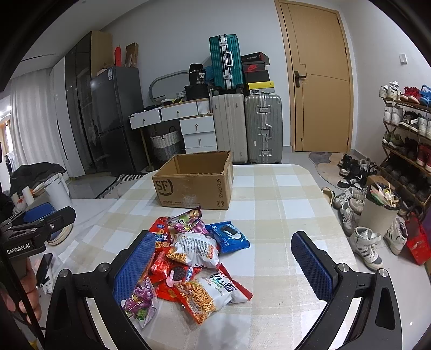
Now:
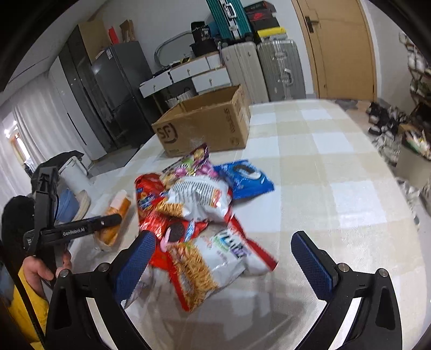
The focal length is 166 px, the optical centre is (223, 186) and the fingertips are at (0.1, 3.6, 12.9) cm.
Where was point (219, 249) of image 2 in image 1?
[216, 286]
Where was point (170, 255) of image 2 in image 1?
[178, 289]
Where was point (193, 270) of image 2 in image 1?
[200, 299]
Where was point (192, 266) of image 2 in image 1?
[199, 296]
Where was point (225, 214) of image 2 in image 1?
[217, 263]
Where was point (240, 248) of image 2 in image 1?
[229, 286]
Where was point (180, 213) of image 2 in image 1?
[184, 260]
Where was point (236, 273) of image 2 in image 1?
[226, 301]
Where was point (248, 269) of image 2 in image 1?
[234, 299]
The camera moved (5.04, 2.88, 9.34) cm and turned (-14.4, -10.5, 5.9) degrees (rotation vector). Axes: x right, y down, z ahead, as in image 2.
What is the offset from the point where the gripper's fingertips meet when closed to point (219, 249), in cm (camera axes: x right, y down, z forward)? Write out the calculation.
Same point in image 1: (216, 286)
Lens distortion: significant, but it mostly cancels in the depth
With the camera's turn undone = (216, 286) rotated by (14.4, 10.5, -5.9) degrees = (253, 235)
Shift in x = 253 − 219 = 34 px
Pixels from centre = 253 − 223 = 30 px
Depth = (focal length × move right − pixels from centre × move ahead) ÷ shift = (166 × 5.04 − 30 × 9.34) ÷ 34 = (836.64 − 280.2) ÷ 34 = 556.44 ÷ 34 = 16.4 cm
Right of the camera ≈ -0.4 cm
Down from the camera ≈ 6.5 cm
From the fingertips = (right, down, depth) − fingertips = (-0.4, 6.5, 16.4) − (0.1, 3.6, 12.9) = (-0.5, 2.9, 3.5) cm
Between the fingers? no
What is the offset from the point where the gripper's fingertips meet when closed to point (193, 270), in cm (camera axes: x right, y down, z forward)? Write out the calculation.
Same point in image 1: (200, 299)
Lens distortion: significant, but it mostly cancels in the depth
With the camera's turn undone = (200, 299) rotated by (14.4, 10.5, -5.9) degrees = (240, 246)
Shift in x = 240 − 193 = 47 px
Pixels from centre = 240 − 223 = 17 px
Depth = (focal length × move right − pixels from centre × move ahead) ÷ shift = (166 × 5.04 − 17 × 9.34) ÷ 47 = (836.64 − 158.78) ÷ 47 = 677.86 ÷ 47 = 14.4 cm
Right of the camera ≈ -2.9 cm
Down from the camera ≈ 8.1 cm
From the fingertips = (right, down, depth) − fingertips = (-2.9, 8.1, 14.4) − (0.1, 3.6, 12.9) = (-3.0, 4.5, 1.5) cm
Between the fingers? no
